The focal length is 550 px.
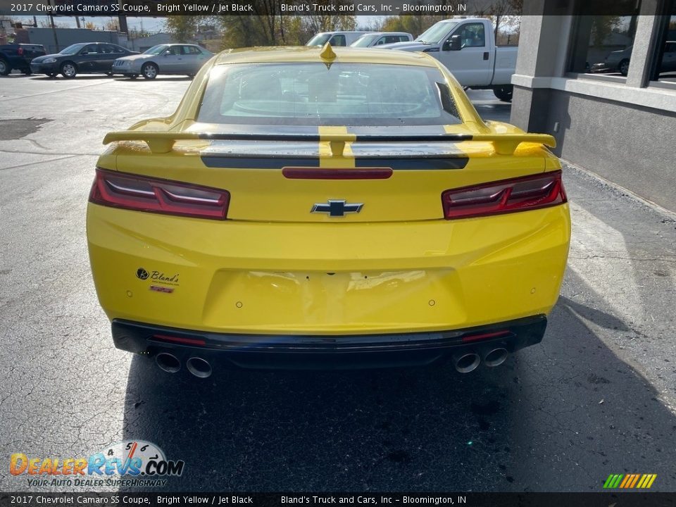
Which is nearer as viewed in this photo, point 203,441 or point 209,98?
point 203,441

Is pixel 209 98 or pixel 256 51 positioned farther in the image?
pixel 256 51

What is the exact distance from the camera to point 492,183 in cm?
219

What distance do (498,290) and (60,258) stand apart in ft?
12.1

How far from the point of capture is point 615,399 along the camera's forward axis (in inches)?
108

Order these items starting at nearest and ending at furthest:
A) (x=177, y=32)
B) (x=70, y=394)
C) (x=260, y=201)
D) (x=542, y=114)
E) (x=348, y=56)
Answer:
1. (x=260, y=201)
2. (x=70, y=394)
3. (x=348, y=56)
4. (x=542, y=114)
5. (x=177, y=32)

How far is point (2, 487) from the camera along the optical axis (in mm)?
2180

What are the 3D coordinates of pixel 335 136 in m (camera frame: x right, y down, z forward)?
(-0.01, -0.47, 2.18)

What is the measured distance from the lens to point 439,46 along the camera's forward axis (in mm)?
13375

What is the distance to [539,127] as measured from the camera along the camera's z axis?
849 centimetres

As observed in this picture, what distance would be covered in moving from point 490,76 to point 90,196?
43.8 feet

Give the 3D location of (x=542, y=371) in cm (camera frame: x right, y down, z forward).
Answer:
(112, 64, 299)

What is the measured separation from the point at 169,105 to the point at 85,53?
14.4 metres

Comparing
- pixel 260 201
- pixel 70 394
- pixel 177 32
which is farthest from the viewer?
pixel 177 32

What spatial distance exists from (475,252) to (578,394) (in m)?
1.18

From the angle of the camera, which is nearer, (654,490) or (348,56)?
(654,490)

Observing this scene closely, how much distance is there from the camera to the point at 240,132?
246cm

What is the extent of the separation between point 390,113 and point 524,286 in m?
1.24

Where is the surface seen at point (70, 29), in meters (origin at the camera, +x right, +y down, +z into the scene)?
(-24.23, -20.33, 49.56)

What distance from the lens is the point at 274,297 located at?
2.11 meters

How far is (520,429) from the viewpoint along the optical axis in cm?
253

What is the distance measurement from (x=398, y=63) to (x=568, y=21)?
5.90m

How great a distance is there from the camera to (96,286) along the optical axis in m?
2.31
